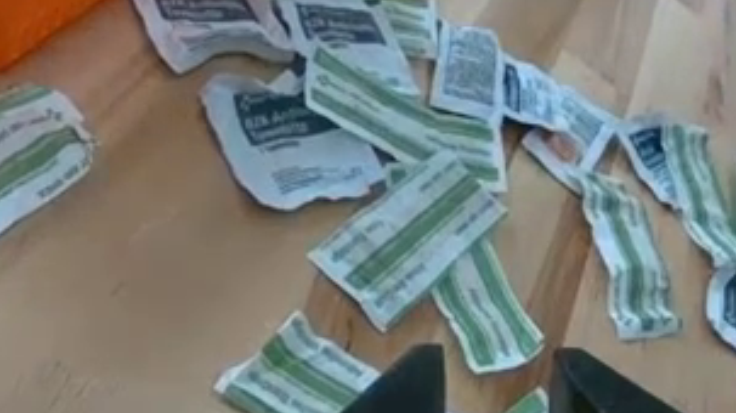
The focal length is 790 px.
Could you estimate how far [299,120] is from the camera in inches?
11.32

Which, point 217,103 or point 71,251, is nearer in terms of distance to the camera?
point 71,251

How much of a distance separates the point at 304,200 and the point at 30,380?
103 millimetres

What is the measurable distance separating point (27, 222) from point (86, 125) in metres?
0.041

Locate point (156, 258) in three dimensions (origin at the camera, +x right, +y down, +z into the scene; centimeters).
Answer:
(-6.1, 1.5, 23.2)

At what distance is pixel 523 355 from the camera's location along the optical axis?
263mm

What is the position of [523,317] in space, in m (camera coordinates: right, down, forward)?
(0.056, 0.039, 0.275)

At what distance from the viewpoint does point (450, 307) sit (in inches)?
10.45

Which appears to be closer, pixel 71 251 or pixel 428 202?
pixel 71 251

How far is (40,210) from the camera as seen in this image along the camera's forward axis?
0.226m

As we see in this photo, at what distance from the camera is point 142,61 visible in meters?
0.276

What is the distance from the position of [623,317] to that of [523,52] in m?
0.149

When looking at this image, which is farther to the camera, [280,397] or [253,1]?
[253,1]

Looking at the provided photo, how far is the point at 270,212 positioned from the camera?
10.23 inches

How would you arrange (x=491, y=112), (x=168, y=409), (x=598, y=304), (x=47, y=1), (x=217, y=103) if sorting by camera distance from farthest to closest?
(x=491, y=112), (x=598, y=304), (x=217, y=103), (x=47, y=1), (x=168, y=409)

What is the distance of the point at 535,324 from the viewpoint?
27.9 cm

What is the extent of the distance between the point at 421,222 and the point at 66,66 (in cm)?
12.7

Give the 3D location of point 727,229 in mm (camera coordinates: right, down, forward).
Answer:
(174, 11, 368)

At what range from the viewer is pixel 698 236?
35.4 cm

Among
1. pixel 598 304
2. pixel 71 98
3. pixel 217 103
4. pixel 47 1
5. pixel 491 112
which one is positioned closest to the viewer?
pixel 47 1

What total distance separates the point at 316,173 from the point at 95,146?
72 millimetres

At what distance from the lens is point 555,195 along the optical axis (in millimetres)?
329
